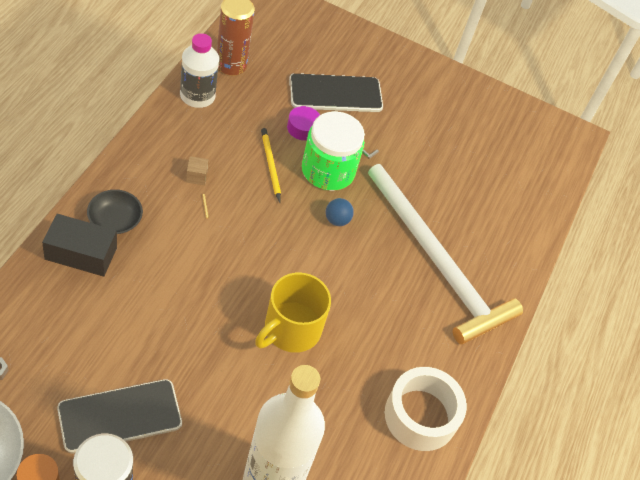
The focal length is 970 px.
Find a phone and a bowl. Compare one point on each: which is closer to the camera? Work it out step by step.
Phone: at (336, 92), depth ~ 163.4 cm
Bowl: at (115, 210), depth ~ 143.6 cm
Compare the depths: 143.6 < 163.4
Answer: bowl
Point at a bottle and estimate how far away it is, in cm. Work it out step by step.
Position in the image: (287, 431)
Edge pixels: (258, 418), (322, 434)
Span in pixels = sqrt((322 - 258)**2 + (434 - 418)**2) = 66 px
Physical span ~ 7.3 cm
Depth = focal length * physical span / span in pixels = 970 * 7.3 / 66 = 107.3 cm
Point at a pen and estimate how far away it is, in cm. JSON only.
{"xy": [271, 164], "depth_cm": 152.3}
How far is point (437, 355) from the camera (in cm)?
138.6
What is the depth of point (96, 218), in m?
1.419
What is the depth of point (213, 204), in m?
1.475
